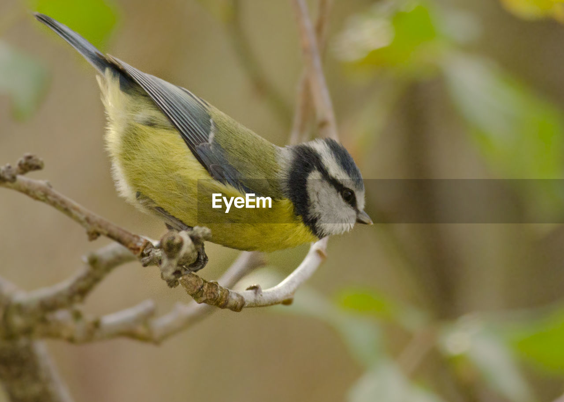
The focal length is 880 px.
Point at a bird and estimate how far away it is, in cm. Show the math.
Pixel: (217, 164)
Edge pixels: (36, 17), (370, 222)
Size in pixels = sqrt((370 - 36)**2 + (222 - 17)**2) = 392 px
Real size ~ 11.3 cm
Depth = focal length * real size / size in pixels = 880 * 11.3 / 392 = 25.4 cm
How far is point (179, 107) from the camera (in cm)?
25.8
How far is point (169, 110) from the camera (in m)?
0.254
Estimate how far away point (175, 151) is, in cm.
25.3
